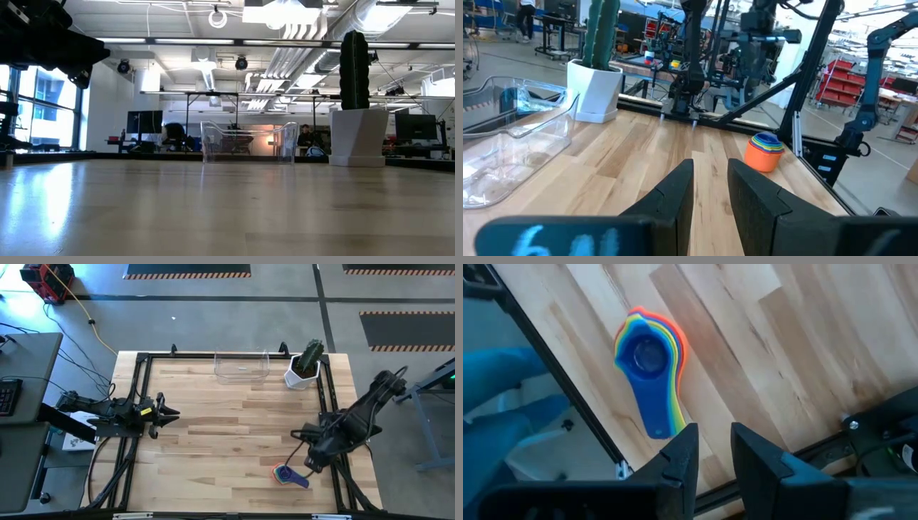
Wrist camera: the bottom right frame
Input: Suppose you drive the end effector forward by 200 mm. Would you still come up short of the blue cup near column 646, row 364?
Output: No
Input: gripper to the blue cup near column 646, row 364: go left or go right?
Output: Pretty sure it's left.
